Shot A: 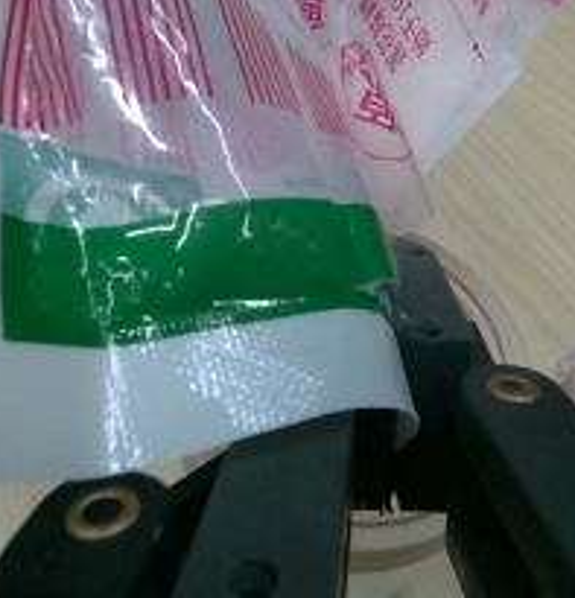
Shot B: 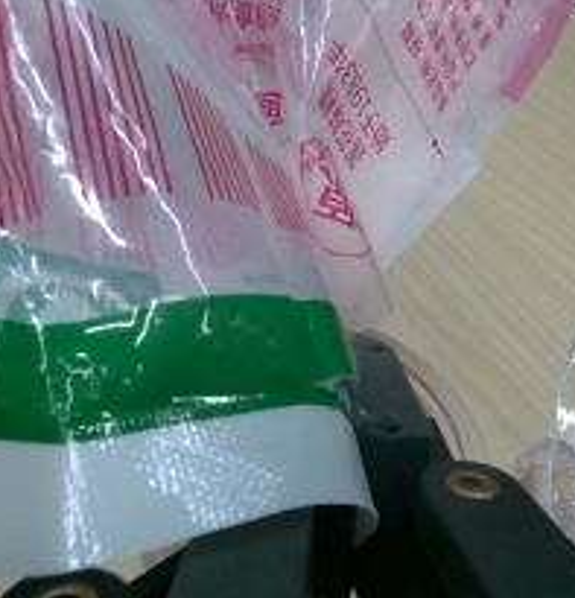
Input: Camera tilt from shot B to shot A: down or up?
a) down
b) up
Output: a
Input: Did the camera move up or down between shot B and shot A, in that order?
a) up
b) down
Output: b
